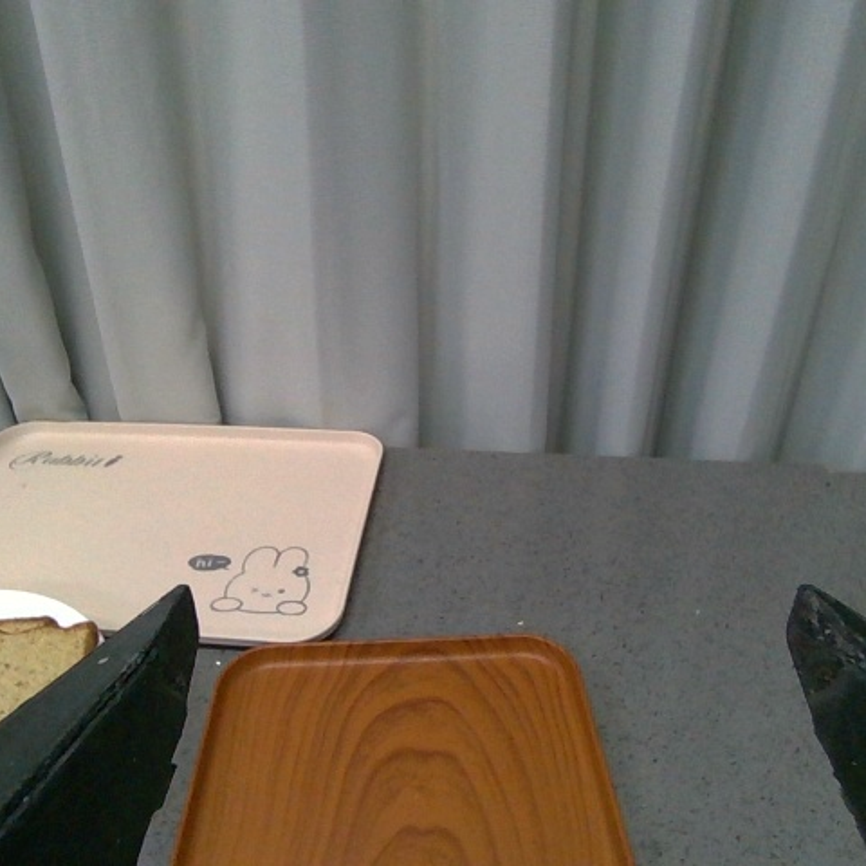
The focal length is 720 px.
How far is the wood-grain tray at [444, 749] from where the fingertips are? Round it. -> about 13 in
